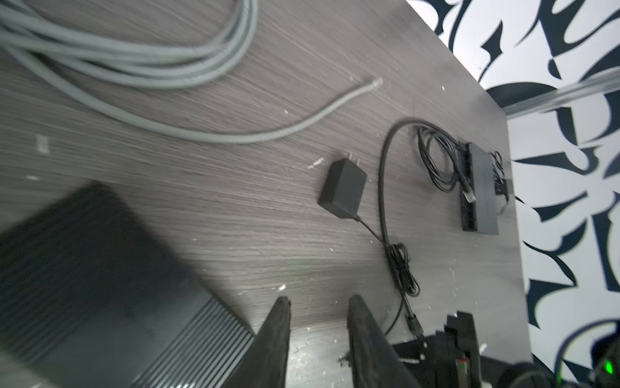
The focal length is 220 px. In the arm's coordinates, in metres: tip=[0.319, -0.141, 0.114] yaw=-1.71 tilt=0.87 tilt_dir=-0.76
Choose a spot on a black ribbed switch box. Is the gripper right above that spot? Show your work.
Black ribbed switch box: at (100, 285)
Going straight down, the gripper lands at: (314, 310)
Gap right in the image ≈ -0.081 m
Gap up in the image ≈ 0.007 m
Image right, in the arm's axes = (cos(yaw), sin(yaw)) = (cos(-1.71), sin(-1.71)) = (-0.139, -0.990)
Image up, in the arm's axes = (-sin(yaw), cos(yaw)) = (0.990, -0.139)
Move = gap right · image right + gap up · image up = -0.081 · (-0.139, -0.990) + 0.007 · (0.990, -0.139) = (0.018, 0.079) m
Target = tip + move = (0.319, -0.141) + (0.018, 0.079) = (0.337, -0.062) m
Length of the move = √(0.018² + 0.079²) = 0.081 m
Lined up (within 0.02 m)? 0.081 ≥ 0.02, so no
